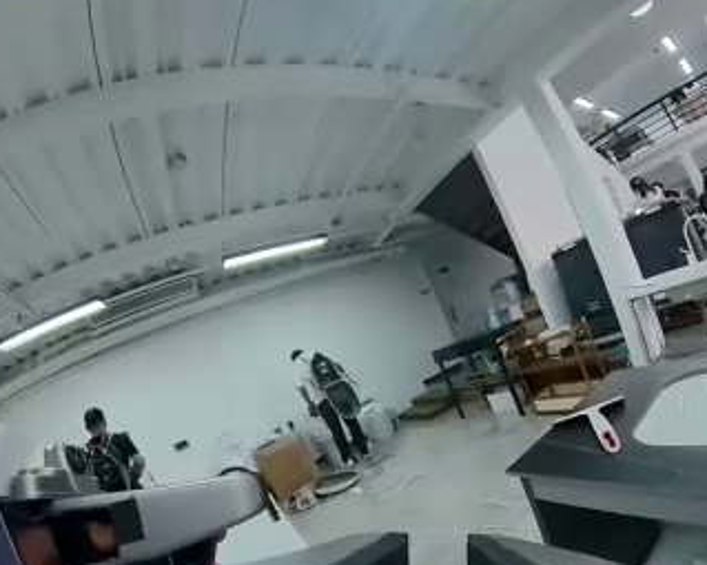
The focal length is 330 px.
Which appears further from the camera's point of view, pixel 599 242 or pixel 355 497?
pixel 355 497

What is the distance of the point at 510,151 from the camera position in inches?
138.35

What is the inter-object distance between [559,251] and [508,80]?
1.575 metres

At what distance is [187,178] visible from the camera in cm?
275.3

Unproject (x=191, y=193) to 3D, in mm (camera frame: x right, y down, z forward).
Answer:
(-1388, -788, 2963)

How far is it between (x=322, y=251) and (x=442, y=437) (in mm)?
3228

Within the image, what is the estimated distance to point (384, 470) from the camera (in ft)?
9.423

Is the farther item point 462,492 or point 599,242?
point 599,242

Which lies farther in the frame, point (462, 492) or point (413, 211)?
point (413, 211)

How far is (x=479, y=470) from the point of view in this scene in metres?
1.968

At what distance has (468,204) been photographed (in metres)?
4.428

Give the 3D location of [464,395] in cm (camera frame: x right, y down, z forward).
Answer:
(142.8, 145.3, 404.8)

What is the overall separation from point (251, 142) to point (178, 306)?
2531mm

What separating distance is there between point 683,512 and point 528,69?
314.7 centimetres

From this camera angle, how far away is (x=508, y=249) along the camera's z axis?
4.961 meters

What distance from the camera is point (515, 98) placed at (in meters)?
2.602

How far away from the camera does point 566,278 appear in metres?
2.768

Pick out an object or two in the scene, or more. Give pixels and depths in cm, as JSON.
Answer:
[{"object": "squeegee", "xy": [606, 424], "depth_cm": 41.3}]
